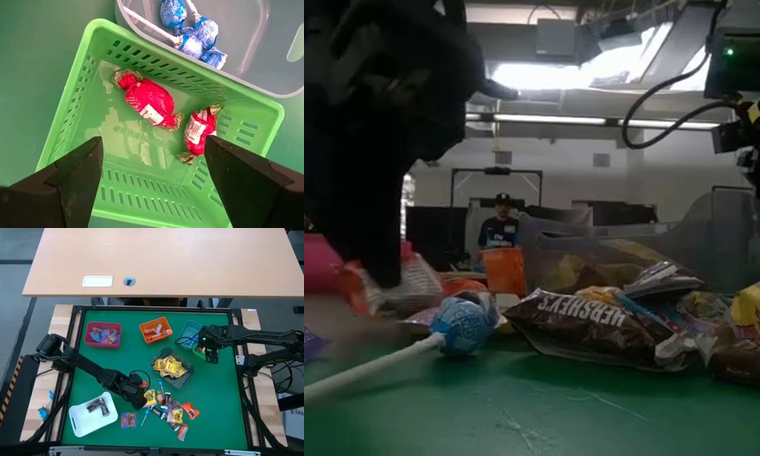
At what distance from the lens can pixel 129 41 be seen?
116 millimetres

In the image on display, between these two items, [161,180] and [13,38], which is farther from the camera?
[161,180]

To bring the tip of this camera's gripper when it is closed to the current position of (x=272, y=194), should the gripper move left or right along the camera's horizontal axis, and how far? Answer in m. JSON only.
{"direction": "right", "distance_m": 0.036}

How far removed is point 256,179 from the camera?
0.07m

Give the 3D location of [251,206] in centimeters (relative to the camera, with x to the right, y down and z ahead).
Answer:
(3.5, 3.2, 7.5)

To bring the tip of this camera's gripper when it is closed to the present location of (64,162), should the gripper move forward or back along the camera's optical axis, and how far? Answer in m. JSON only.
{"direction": "back", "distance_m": 0.039}

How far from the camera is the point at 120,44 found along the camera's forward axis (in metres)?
0.12

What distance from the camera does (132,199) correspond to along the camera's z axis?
155 millimetres

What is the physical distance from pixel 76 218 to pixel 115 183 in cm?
9.2

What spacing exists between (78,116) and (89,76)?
3.4 centimetres

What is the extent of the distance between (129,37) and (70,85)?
0.137 ft

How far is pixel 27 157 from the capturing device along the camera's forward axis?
0.16 m

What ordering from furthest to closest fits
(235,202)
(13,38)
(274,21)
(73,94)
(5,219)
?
(274,21) → (13,38) → (73,94) → (235,202) → (5,219)

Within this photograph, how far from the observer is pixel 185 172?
207mm

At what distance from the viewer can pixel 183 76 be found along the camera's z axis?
15.1cm

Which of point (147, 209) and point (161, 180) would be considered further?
point (161, 180)

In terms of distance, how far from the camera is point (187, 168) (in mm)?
207

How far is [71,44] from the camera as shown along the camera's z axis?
154mm

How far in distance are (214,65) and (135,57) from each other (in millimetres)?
76

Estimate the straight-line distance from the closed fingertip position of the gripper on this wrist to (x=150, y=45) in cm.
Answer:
5.7

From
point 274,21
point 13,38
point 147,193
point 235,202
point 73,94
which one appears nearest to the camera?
point 235,202

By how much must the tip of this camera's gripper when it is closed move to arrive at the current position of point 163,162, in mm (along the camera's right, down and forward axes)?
(10, 29, 88)

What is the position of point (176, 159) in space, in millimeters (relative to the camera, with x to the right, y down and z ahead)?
(24, 44, 202)

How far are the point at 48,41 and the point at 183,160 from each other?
0.504 feet

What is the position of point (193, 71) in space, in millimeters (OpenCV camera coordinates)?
(25, -27, 133)

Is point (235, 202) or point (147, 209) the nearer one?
point (235, 202)

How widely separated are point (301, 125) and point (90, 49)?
250mm
